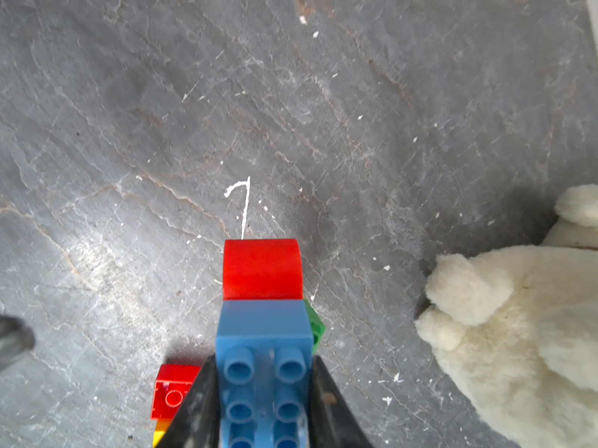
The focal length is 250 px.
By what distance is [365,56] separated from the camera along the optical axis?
0.22 metres

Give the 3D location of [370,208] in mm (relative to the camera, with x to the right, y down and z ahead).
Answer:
(63, -13, 238)

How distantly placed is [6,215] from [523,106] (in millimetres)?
452

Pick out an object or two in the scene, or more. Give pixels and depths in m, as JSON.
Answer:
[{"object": "blue brick", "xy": [264, 329], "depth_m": 0.081}, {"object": "red cap", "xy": [261, 269], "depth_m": 0.097}]

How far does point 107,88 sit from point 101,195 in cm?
7.3

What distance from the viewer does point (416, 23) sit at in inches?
9.01

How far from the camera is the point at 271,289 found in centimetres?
9.7

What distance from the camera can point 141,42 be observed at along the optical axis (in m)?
0.17

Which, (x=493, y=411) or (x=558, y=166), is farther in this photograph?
(x=558, y=166)

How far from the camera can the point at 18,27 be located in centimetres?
14.6

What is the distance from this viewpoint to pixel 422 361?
10.97 inches

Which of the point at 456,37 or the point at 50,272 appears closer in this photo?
the point at 50,272

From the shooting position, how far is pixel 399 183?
243mm

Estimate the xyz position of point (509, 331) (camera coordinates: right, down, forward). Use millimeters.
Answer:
(163, 79, 220)

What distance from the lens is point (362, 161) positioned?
230 mm

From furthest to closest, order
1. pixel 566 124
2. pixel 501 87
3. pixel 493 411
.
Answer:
pixel 566 124
pixel 501 87
pixel 493 411

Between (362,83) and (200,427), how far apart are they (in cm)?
23.9
